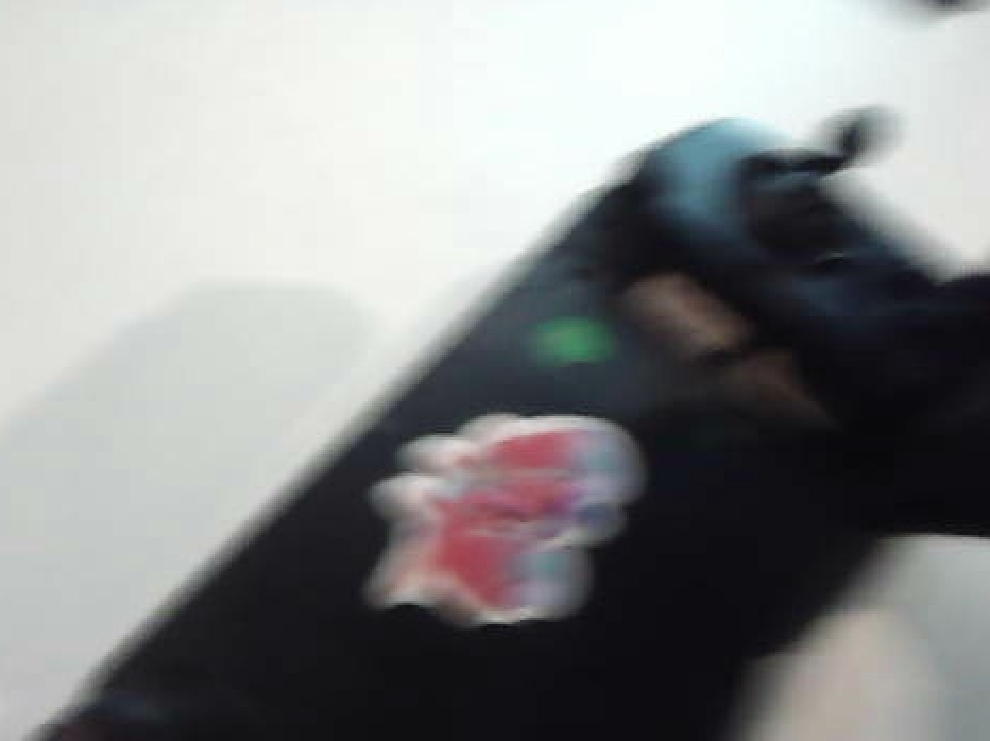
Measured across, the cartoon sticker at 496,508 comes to 4 centimeters.
